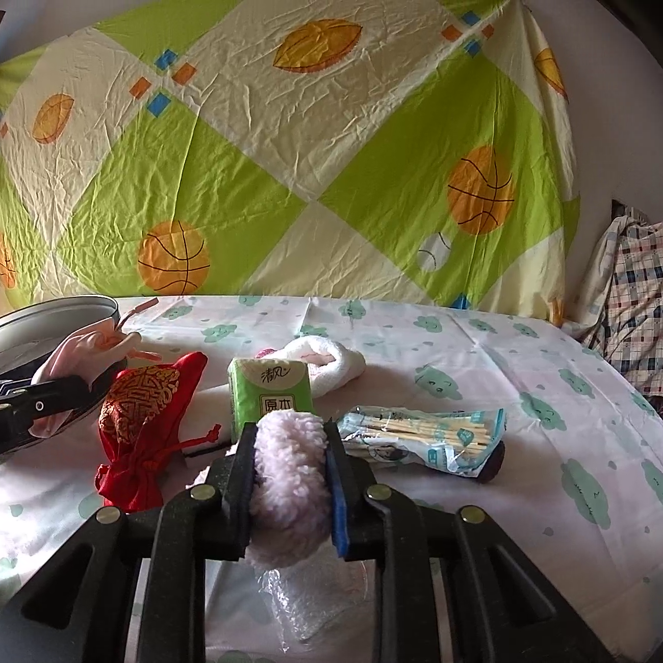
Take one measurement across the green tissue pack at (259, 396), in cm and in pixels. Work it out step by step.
True span: about 4.9 cm
Edges: (230, 399), (311, 392)
Apparent span = sqrt((311 - 230)^2 + (399 - 392)^2) = 81 px
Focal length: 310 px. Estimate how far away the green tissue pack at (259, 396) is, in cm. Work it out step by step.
Distance from the camera = focal length * true span / apparent span = 310 * 4.9 / 81 = 18.8 cm
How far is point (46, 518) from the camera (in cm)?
13.4
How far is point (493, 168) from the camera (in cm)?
37.4
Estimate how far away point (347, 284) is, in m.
0.53
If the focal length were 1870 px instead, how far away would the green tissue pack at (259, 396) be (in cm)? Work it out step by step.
Distance from the camera = focal length * true span / apparent span = 1870 * 4.9 / 81 = 113.1 cm
